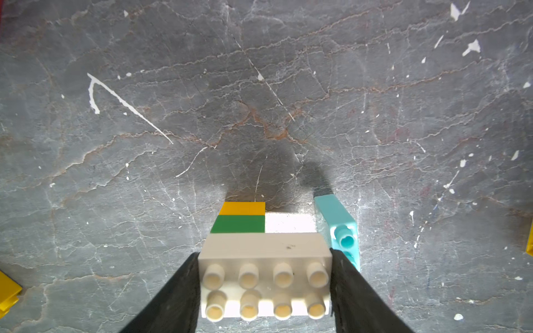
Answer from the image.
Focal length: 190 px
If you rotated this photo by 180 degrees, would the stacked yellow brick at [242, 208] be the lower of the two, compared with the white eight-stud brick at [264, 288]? yes
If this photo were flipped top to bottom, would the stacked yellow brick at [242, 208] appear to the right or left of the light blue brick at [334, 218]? left
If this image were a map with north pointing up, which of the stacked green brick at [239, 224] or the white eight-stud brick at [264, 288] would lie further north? the stacked green brick
